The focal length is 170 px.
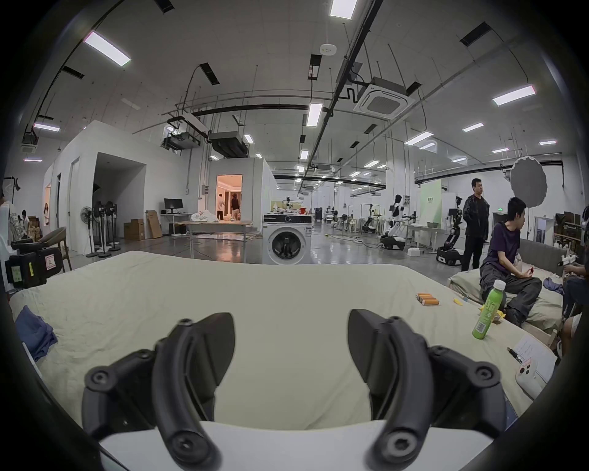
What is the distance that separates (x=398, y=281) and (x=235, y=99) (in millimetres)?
7015

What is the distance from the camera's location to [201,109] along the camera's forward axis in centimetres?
497.7

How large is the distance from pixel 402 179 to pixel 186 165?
28.572 ft

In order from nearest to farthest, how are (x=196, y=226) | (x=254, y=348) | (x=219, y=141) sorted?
(x=254, y=348)
(x=196, y=226)
(x=219, y=141)

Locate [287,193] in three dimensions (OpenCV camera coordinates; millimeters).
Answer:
(-337, -2000, 8101)

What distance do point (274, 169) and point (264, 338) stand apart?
350.73 inches

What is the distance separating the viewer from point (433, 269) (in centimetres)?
259.7

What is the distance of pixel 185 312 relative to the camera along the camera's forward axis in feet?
1.419

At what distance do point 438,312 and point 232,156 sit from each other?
24.379 feet

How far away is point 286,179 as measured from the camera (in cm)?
800.8

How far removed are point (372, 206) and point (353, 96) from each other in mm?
5386

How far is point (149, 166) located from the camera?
13.005 feet

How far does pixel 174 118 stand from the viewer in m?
3.583

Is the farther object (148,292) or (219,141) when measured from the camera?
(219,141)

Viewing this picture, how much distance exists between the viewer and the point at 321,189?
7903mm

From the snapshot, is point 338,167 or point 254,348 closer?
point 254,348

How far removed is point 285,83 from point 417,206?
6.750 metres

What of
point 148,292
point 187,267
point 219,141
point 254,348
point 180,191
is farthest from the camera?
point 180,191

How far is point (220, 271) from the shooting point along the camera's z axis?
32.50 inches

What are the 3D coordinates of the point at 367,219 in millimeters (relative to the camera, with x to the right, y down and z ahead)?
(3386, -780, 7661)

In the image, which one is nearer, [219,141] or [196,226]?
[196,226]

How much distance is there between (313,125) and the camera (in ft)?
14.085

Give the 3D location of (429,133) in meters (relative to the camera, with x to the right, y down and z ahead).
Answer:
(3.732, -2.861, 3.323)
